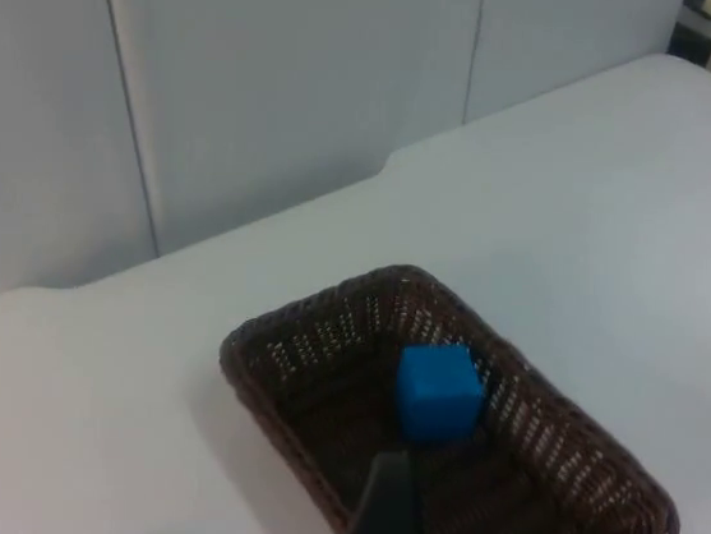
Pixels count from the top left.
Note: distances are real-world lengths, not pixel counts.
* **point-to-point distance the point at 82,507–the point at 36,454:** 63 mm
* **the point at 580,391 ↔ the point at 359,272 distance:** 229 mm
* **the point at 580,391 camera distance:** 641 mm
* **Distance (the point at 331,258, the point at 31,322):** 274 mm
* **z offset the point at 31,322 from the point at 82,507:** 135 mm
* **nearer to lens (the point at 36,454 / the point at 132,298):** The point at 36,454
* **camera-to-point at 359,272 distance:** 744 mm
